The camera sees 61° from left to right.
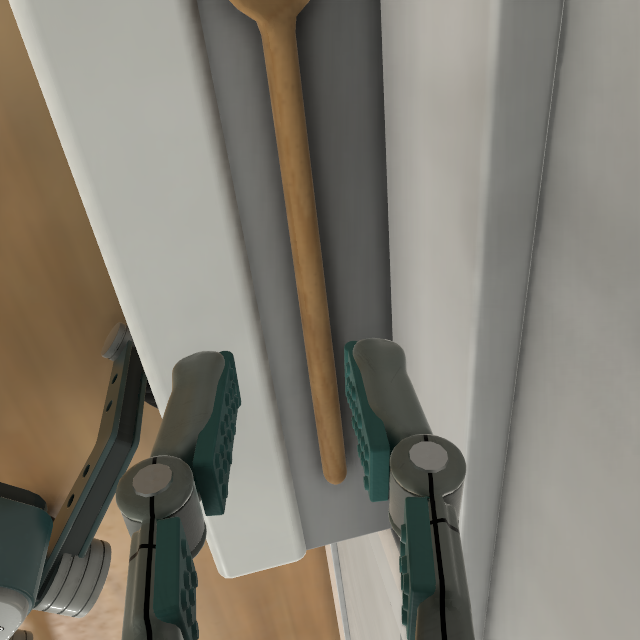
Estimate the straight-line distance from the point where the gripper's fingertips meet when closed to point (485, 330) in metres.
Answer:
0.062

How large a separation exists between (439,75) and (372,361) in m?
0.076

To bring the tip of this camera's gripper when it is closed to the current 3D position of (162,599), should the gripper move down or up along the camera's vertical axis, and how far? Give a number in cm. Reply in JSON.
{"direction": "down", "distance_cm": 2.1}

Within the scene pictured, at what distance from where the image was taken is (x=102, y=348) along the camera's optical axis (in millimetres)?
848

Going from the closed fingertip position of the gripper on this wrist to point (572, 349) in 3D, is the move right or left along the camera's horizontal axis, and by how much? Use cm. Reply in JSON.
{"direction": "right", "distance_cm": 6.8}

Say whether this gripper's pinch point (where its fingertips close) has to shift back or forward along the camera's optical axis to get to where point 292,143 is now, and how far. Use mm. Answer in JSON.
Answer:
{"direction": "forward", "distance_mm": 63}

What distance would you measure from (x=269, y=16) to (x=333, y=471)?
8.02 inches

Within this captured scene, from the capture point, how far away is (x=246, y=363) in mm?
237

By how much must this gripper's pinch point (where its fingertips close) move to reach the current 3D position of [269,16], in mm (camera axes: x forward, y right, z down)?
(44, -9, -109)

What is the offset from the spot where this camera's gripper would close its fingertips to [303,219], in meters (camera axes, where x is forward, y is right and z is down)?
(0.079, 0.000, -0.055)

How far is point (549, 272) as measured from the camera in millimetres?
135

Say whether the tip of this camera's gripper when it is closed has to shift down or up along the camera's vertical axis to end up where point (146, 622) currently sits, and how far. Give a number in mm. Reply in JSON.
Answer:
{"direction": "down", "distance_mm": 23}

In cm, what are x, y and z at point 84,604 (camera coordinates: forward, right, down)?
(64.5, -28.1, 33.9)

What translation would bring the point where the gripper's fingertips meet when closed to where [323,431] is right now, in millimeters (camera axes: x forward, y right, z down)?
(141, 8, 35)

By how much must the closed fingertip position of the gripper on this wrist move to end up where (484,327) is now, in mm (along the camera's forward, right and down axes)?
(30, 51, -16)

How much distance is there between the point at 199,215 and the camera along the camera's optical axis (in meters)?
0.198

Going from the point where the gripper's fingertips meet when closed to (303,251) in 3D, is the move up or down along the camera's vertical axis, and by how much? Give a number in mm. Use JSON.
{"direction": "up", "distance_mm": 44}

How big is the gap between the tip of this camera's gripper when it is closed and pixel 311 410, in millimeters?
149

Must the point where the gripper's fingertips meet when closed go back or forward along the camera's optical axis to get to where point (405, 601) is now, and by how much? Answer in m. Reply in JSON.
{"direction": "back", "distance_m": 0.039}
